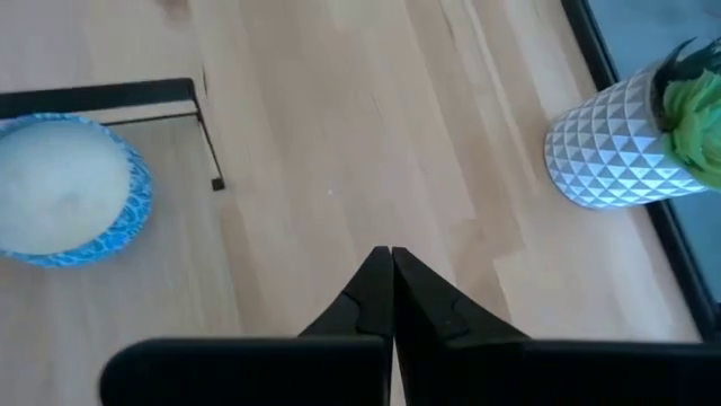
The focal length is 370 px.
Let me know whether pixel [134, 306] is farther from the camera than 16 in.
no
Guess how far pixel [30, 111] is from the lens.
15 cm
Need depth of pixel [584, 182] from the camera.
39 cm
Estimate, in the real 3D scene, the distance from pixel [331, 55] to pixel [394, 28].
9 cm
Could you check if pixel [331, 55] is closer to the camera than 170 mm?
no
